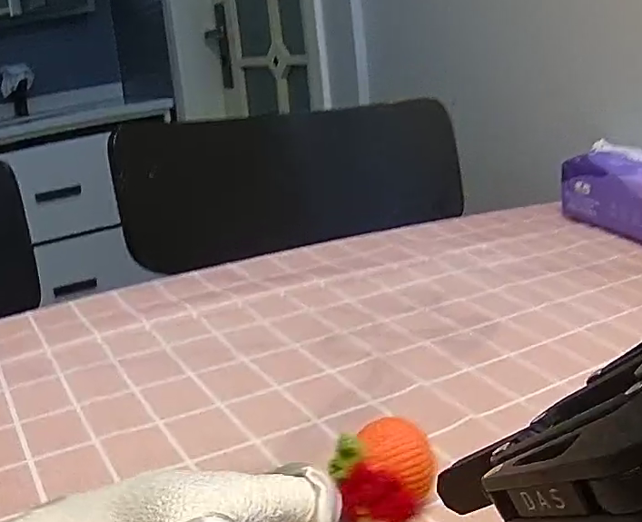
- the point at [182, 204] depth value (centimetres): 69.6
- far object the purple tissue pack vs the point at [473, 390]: purple tissue pack
